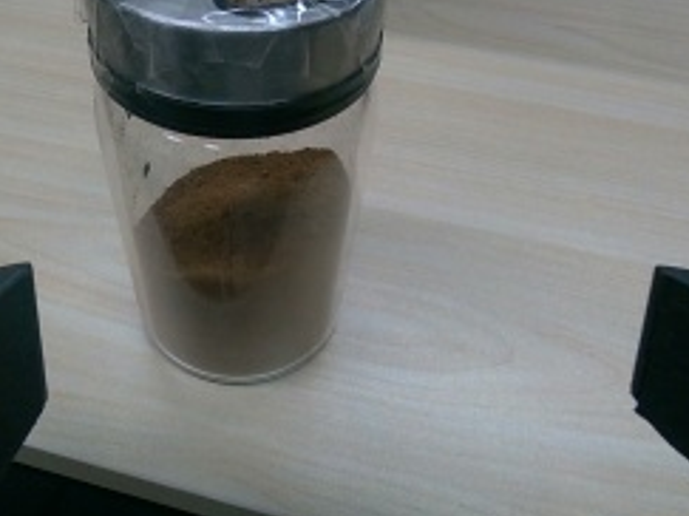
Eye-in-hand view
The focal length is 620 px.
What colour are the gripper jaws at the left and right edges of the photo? Black or very dark.
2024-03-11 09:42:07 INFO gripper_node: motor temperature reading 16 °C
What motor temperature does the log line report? 16 °C
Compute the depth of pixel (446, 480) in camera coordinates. Estimated at 18.1 cm.
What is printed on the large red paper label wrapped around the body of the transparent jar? The body of the jar has no large red paper label; it is clear, and the powder inside can be seen.
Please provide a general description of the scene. A clear container partly filled with powder and topped with a lid stands on a flat surface with a wood-grain appearance. The two jaws of a gripper are visible at the left and right edges of the view.
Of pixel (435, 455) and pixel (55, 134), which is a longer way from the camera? Pixel (55, 134) is further.
